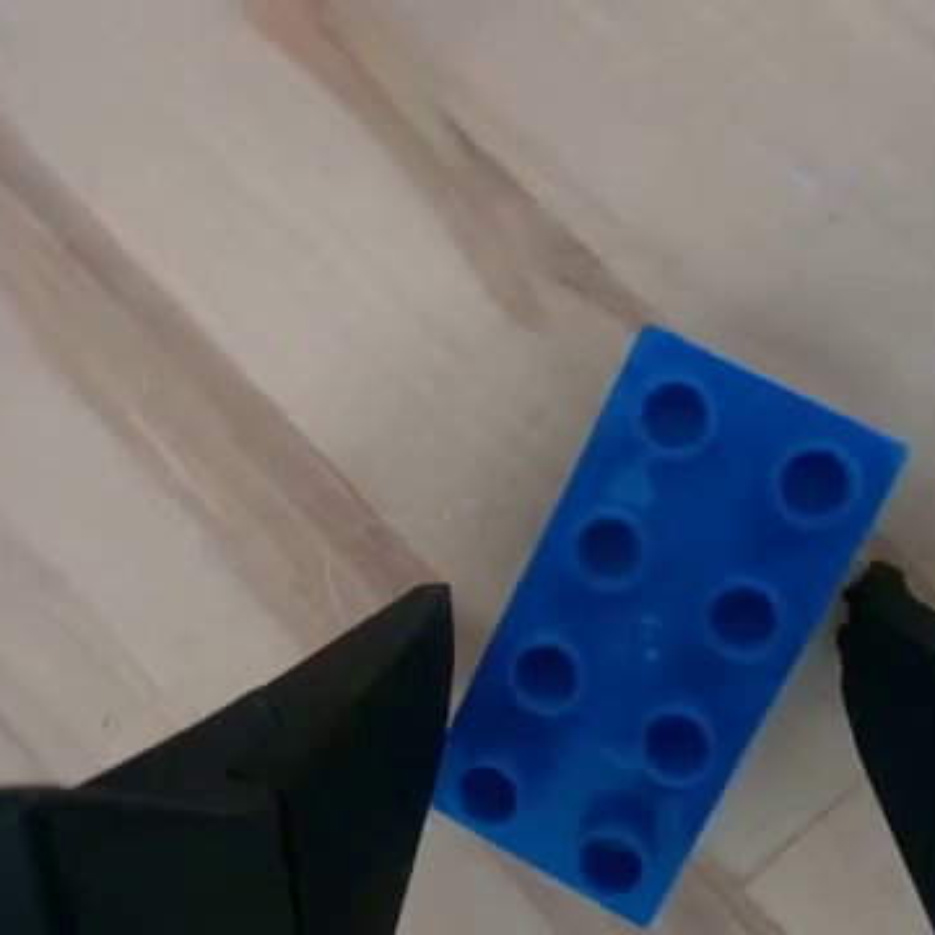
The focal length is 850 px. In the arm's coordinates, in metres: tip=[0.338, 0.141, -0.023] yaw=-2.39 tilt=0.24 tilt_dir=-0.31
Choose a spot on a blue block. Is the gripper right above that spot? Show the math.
Blue block: pixel (723, 497)
Going straight down, the gripper lands at: (647, 618)
Offset right in the image ≈ 0.008 m
Offset up in the image ≈ 0.019 m
Image right, in the arm's axes = (cos(yaw), sin(yaw)) = (cos(-2.39), sin(-2.39)) = (-0.731, -0.683)
Image up, in the arm's axes = (-sin(yaw), cos(yaw)) = (0.683, -0.731)
Move = offset right · image right + offset up · image up = 0.008 · (-0.731, -0.683) + 0.019 · (0.683, -0.731) = (0.007, -0.019) m
New position = tip + move = (0.338, 0.141) + (0.007, -0.019) = (0.345, 0.122) m
Distance to move = √(0.007² + (-0.019)²) = 0.02025 m
Lined up (within 0.02 m)? 0.02025 ≥ 0.02, so no
